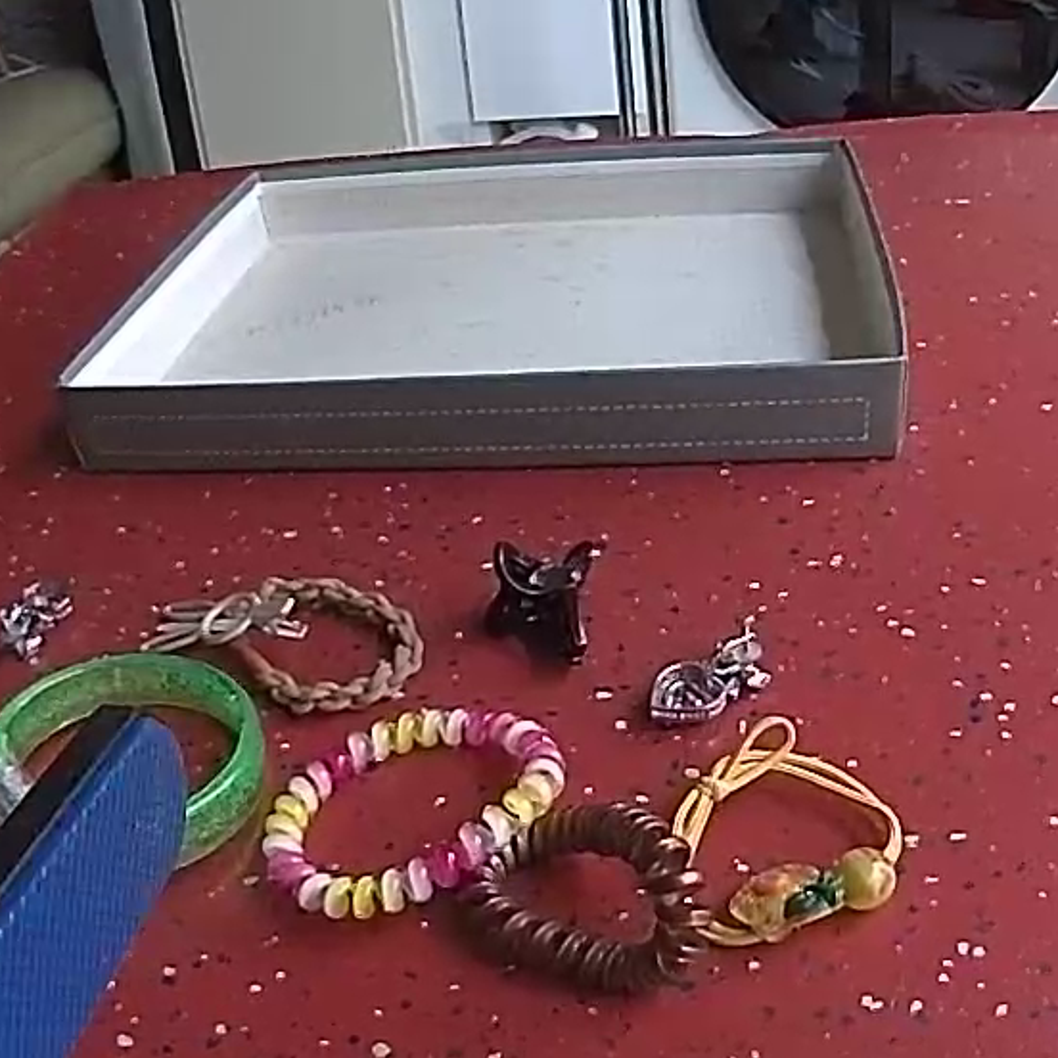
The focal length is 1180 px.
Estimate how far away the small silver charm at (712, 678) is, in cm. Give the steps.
Physical size ≈ 3.3 cm
Edges: (649, 718), (760, 648)
Size in pixels = √((760 - 649)² + (718 - 648)²) = 131 px
Depth = focal length × physical size / size in pixels = 1180 × 3.3 / 131 = 29.7 cm
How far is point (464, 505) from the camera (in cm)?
36.7
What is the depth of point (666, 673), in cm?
28.8
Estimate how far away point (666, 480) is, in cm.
37.2
